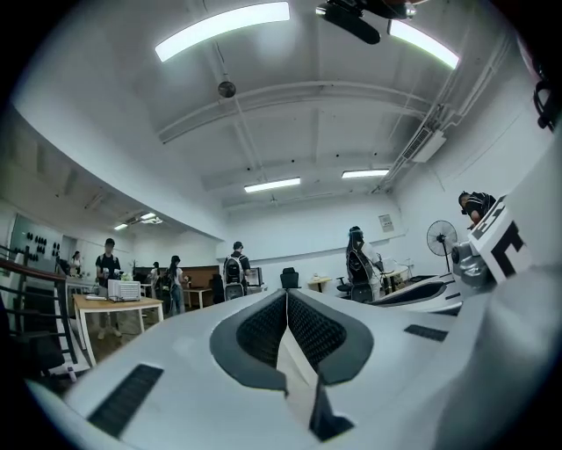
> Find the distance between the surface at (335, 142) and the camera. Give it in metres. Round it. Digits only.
2.4
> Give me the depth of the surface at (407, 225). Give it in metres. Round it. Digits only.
3.2
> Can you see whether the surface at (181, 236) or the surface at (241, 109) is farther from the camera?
surface at (181, 236)
